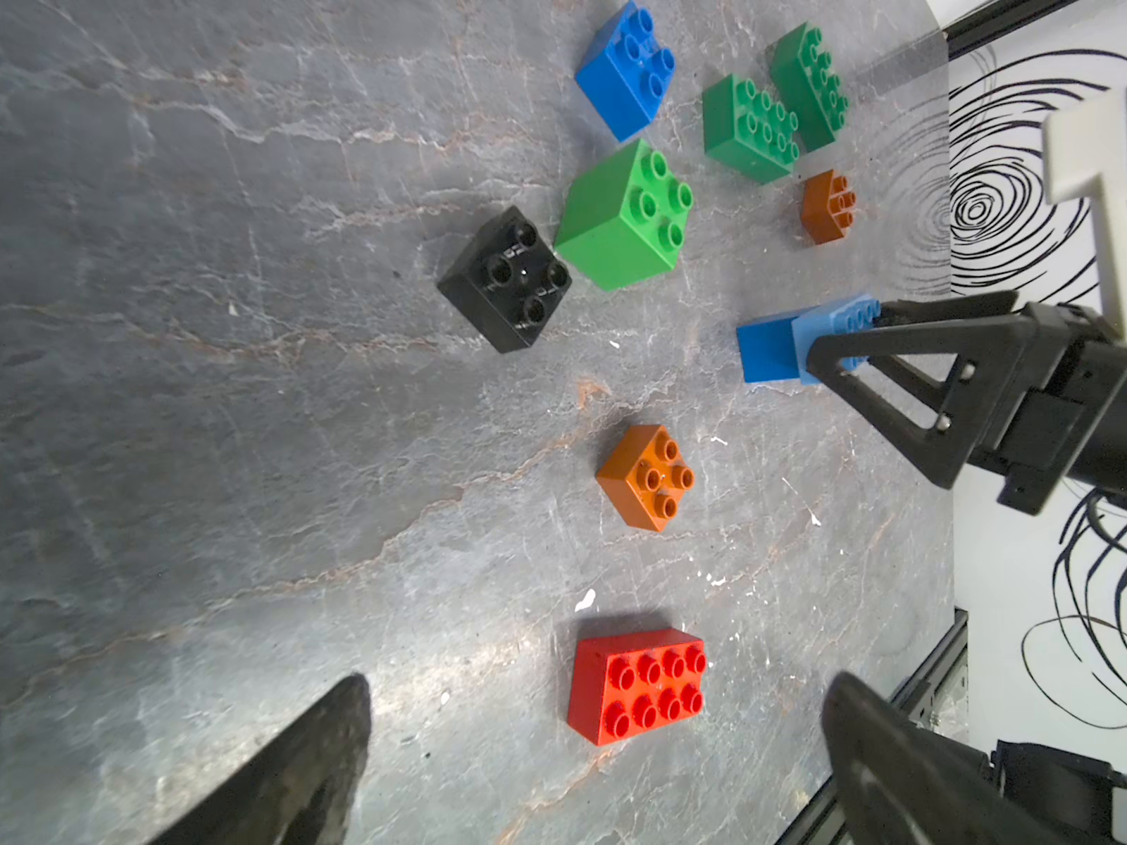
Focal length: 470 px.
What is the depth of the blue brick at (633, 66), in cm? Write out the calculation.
Actual span ~ 3.7 cm
Edge pixels: (589, 98), (661, 47)
Span in pixels = sqrt((661 - 589)**2 + (98 - 47)**2) = 88 px
Distance from the camera = focal length * actual span / span in pixels = 470 * 3.7 / 88 = 19.8 cm
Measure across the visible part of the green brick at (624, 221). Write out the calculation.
Actual span ~ 4.9 cm
Edge pixels: (584, 173), (667, 271)
Span in pixels = sqrt((667 - 584)**2 + (271 - 173)**2) = 128 px
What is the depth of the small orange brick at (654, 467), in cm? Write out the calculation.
Actual span ~ 3.8 cm
Edge pixels: (621, 515), (674, 440)
Span in pixels = sqrt((674 - 621)**2 + (515 - 440)**2) = 92 px
Distance from the camera = focal length * actual span / span in pixels = 470 * 3.8 / 92 = 19.4 cm
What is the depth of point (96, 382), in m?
0.10
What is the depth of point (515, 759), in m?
0.18
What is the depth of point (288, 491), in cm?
12.9
